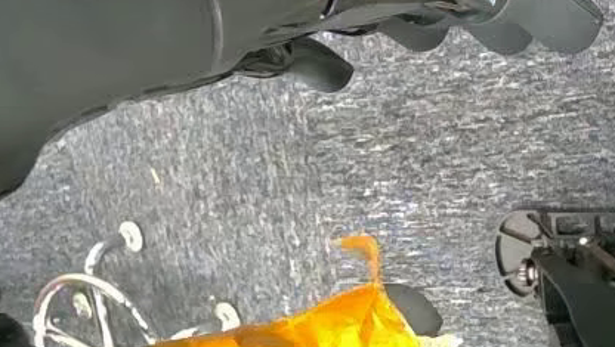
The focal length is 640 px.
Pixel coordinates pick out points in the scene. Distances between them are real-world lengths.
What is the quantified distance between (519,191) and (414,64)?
18.3 centimetres

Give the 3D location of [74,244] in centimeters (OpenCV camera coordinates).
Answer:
(-38.0, 12.2, 114.5)

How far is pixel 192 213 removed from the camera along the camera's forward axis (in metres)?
0.967

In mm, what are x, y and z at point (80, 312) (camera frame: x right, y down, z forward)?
(-371, 235, 1134)

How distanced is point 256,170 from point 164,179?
0.179m

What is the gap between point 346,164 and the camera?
0.789 metres

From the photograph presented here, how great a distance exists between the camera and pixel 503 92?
65.0 centimetres

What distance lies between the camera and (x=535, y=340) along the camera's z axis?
677 millimetres

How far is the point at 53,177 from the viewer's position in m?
1.145

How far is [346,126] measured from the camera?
2.557 ft

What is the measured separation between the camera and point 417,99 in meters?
0.714

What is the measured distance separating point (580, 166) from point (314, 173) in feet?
1.108

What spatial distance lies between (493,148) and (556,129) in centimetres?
7.3

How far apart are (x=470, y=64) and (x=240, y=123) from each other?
340 millimetres

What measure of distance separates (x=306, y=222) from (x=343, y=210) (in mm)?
63

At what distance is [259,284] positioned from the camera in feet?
2.994

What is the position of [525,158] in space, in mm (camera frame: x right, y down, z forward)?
(230, -16, 647)

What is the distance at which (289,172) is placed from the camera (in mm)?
846
